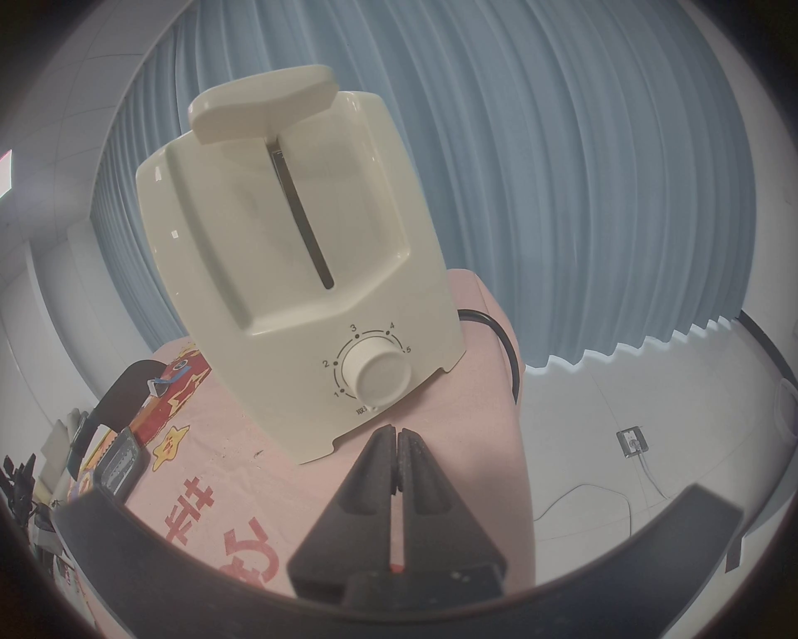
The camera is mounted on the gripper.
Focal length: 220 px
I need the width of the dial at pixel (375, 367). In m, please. roughly 0.03 metres
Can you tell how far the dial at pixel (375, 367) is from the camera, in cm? roughly 9 centimetres
